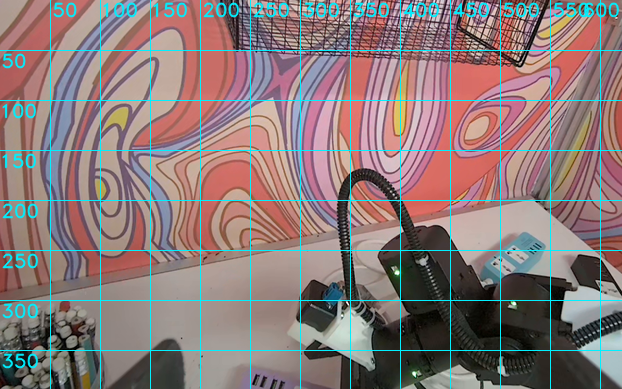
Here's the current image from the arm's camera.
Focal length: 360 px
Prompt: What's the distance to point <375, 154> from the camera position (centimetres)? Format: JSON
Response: {"value_cm": 68}

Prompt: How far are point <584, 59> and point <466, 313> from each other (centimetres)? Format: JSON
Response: {"value_cm": 71}

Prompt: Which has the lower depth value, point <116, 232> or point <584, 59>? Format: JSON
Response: {"value": "point <116, 232>"}

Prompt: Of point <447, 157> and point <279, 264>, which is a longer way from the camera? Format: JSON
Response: {"value": "point <447, 157>"}

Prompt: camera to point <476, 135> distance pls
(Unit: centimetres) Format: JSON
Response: {"value_cm": 73}

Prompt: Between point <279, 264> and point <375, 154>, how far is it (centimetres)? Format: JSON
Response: {"value_cm": 26}

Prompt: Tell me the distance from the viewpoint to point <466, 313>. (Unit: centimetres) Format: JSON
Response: {"value_cm": 30}

